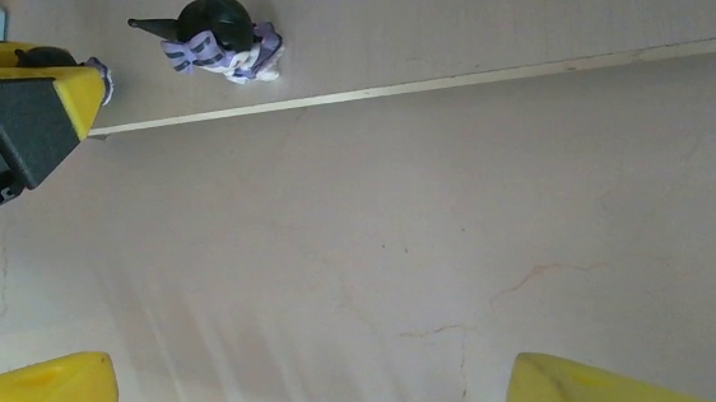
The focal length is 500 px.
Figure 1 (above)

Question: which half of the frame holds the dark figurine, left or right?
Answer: left

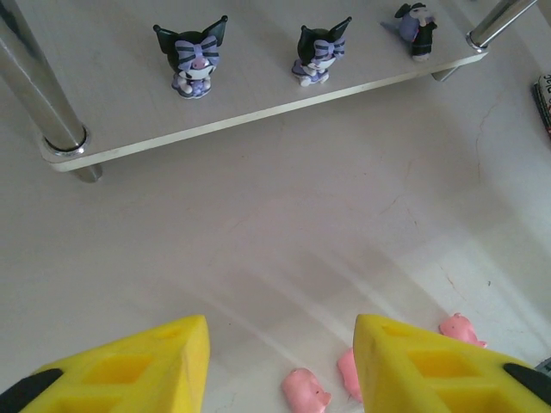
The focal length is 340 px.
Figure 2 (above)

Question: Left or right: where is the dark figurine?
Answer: left

